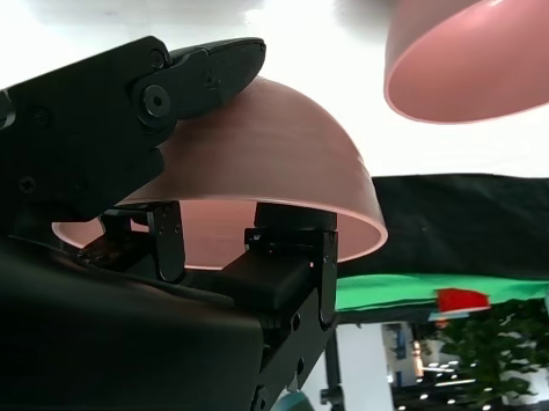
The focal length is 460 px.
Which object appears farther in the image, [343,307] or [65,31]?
[343,307]

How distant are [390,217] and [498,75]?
54.2cm

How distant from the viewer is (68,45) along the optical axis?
24.4 centimetres

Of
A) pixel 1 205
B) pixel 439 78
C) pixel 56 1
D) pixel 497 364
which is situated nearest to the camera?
pixel 1 205

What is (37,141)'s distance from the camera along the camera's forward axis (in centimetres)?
7.6

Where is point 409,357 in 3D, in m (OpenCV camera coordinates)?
(1.232, 1.385, 4.166)

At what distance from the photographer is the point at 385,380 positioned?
1630 mm

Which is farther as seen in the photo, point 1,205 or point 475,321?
point 475,321

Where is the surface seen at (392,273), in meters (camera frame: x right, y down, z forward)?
(0.194, 0.112, 0.753)

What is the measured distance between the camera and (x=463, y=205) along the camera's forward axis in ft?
2.634

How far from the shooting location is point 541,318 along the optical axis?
290.0 centimetres

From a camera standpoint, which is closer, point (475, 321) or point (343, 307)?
point (343, 307)

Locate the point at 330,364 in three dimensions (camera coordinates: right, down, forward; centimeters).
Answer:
(8.3, 23.5, 67.7)

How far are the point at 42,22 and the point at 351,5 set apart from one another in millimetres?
159

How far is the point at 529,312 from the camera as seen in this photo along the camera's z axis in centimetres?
292.0

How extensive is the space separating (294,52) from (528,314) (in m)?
3.206

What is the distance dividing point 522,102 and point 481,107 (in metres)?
0.021

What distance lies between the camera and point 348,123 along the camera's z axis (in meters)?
0.375

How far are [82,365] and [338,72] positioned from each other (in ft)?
0.892

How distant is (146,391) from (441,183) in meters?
0.801

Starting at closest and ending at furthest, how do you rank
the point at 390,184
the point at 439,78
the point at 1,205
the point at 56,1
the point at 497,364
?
the point at 1,205 → the point at 56,1 → the point at 439,78 → the point at 390,184 → the point at 497,364

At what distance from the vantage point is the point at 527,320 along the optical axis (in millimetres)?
2912

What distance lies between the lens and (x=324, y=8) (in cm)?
24.1
